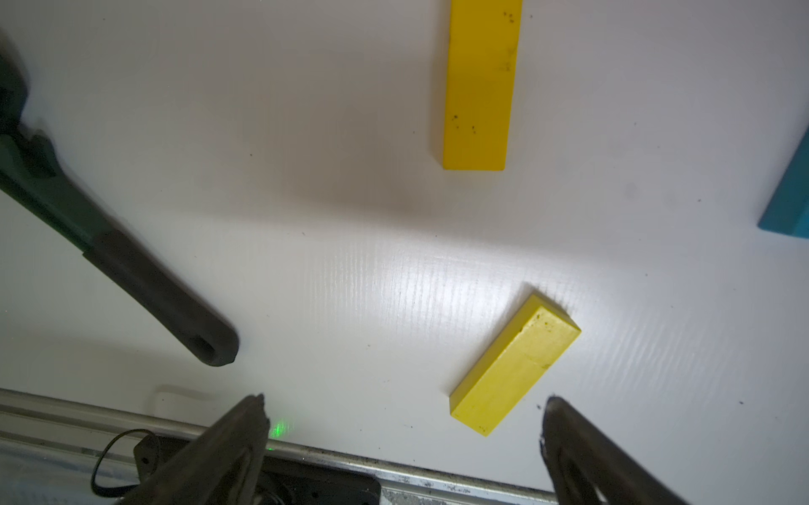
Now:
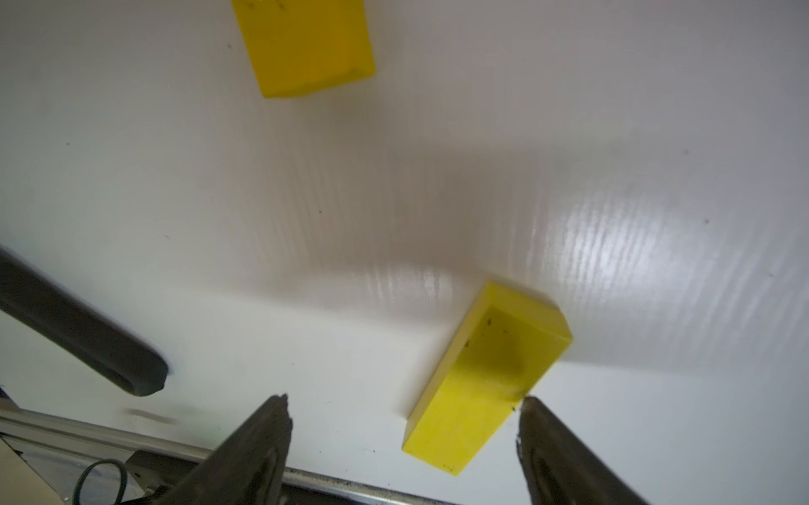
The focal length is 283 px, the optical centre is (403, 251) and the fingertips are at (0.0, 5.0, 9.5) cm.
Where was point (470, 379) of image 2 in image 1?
[515, 356]
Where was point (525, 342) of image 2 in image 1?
[554, 330]
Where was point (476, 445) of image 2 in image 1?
[508, 408]
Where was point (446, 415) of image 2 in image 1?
[492, 383]
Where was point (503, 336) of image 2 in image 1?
[543, 325]
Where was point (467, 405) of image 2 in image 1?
[508, 375]
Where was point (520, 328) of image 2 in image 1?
[553, 321]
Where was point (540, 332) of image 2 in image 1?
[564, 325]
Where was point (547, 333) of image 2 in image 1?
[567, 326]
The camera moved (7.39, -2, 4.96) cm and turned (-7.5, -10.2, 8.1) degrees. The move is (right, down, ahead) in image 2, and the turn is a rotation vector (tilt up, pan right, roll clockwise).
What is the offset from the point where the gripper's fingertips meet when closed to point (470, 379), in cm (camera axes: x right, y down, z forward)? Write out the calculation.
Match in image 1: (515, 356)
Lens distortion: small
Corrected for the turn = (515, 356) rotated by (7.5, 10.2, -8.1) degrees = (585, 302)
Shift in x = 585 - 470 = 115 px
Pixels from centre = 585 - 403 = 182 px
Depth = (focal length * move right - pixels from centre * move ahead) / shift = (283 * 7.39 - 182 * 4.96) / 115 = (2091.37 - 902.72) / 115 = 1188.65 / 115 = 10.3 cm
Right of the camera: about 2.4 cm
Down from the camera: about 4.4 cm
Offset = (right, down, depth) - fingertips = (2.4, 4.4, 10.3) - (0.0, 5.0, 9.5) = (2.4, -0.6, 0.8) cm
If I closed now, would that point be between the fingertips? maybe
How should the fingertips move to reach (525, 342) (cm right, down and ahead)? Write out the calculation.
Match in image 1: (554, 330)
Lens distortion: small
Corrected for the turn = (554, 330) rotated by (7.5, 10.2, -8.1) degrees = (630, 271)
Shift in x = 630 - 525 = 105 px
Pixels from centre = 630 - 403 = 227 px
Depth = (focal length * move right - pixels from centre * move ahead) / shift = (283 * 7.39 - 227 * 4.96) / 105 = (2091.37 - 1125.92) / 105 = 965.45 / 105 = 9.2 cm
Right of the camera: about 3.9 cm
Down from the camera: about 2.7 cm
Offset = (right, down, depth) - fingertips = (3.9, 2.7, 9.2) - (0.0, 5.0, 9.5) = (3.9, -2.3, -0.3) cm
If I closed now, would that point be between the fingertips? no
